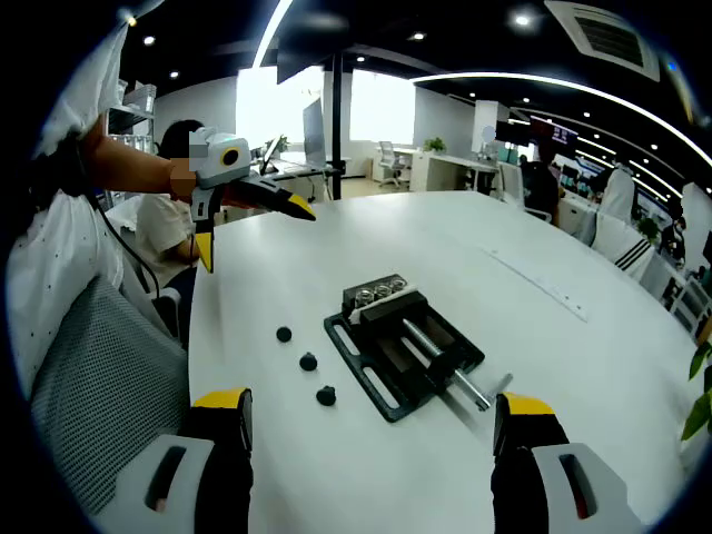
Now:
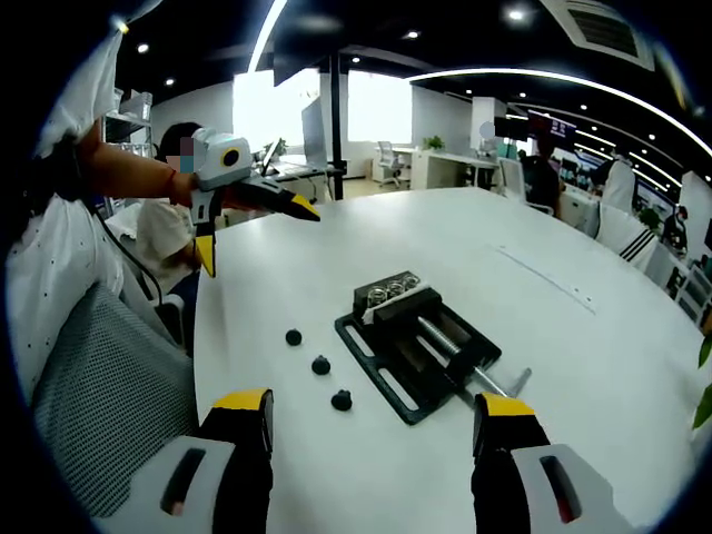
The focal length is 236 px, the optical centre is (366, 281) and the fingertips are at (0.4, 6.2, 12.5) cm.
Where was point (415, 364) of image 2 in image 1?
[398, 364]
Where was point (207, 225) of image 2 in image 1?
[206, 222]
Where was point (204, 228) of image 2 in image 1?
[203, 225]
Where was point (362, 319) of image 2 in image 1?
[349, 319]
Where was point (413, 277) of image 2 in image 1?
[400, 280]
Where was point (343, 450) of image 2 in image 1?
[326, 443]
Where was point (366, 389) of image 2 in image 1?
[350, 386]
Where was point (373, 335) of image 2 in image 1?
[359, 335]
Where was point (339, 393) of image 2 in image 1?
[324, 388]
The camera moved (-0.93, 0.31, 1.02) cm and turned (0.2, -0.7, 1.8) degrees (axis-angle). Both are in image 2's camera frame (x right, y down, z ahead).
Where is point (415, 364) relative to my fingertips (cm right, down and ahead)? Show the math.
Same point in image 1: (398, 364)
Lens distortion: too large to triangulate
Depth by eye ≈ 20.5 cm
Right of the camera ≈ 4.5 cm
Down from the camera ≈ 7.6 cm
From the fingertips = (right, down, depth) - fingertips = (4.5, 7.6, 20.5) - (0.4, 6.2, 12.5) = (4.1, 1.4, 8.0) cm
Between the fingers? no
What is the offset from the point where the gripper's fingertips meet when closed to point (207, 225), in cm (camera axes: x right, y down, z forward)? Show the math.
Same point in image 1: (206, 222)
Lens distortion: too large to triangulate
Depth by eye ≈ 23.1 cm
Right of the camera ≈ -19.1 cm
Down from the camera ≈ -6.8 cm
From the fingertips = (right, down, depth) - fingertips = (-19.1, -6.8, 23.1) - (0.4, 6.2, 12.5) = (-19.5, -13.0, 10.6) cm
Between the fingers? no
